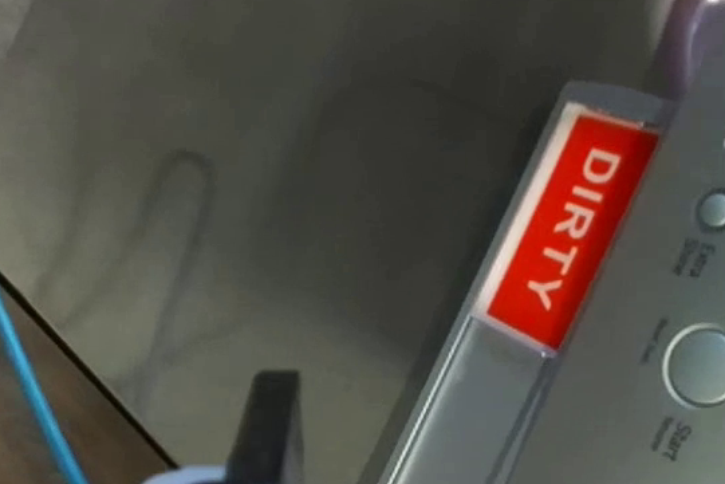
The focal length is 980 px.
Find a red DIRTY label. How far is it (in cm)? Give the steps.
Location: (597, 157)
Opposite edges: (516, 330), (614, 119)
Size in the image = √((614 - 516)² + (330 - 119)²) = 233 px
Actual size ≈ 7.6 cm
Depth = focal length · actual size / size in the image = 980 · 7.6 / 233 = 32.0 cm
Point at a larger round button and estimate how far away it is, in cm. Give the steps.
Location: (704, 358)
Opposite edges: (703, 327), (703, 406)
Size in the image = 406 - 327 = 79 px
Actual size ≈ 2.2 cm
Depth = focal length · actual size / size in the image = 980 · 2.2 / 79 = 27.3 cm
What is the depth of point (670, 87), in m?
0.32
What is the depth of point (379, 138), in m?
0.43
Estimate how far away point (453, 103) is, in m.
0.40
